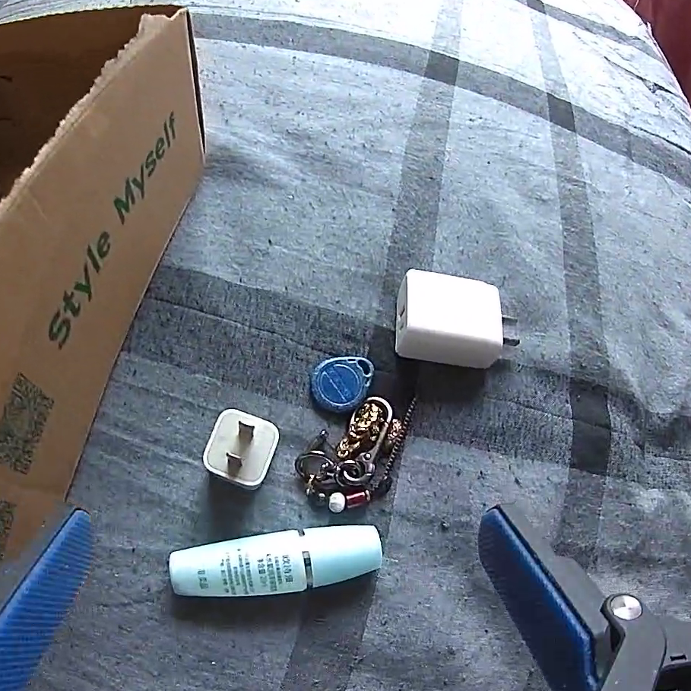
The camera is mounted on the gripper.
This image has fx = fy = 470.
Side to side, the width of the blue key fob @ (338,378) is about 0.028 m.
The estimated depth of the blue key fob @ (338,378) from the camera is 0.224 m.
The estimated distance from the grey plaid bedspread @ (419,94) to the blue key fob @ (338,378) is 0.253 m.
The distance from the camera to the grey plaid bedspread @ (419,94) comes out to 0.314 m.
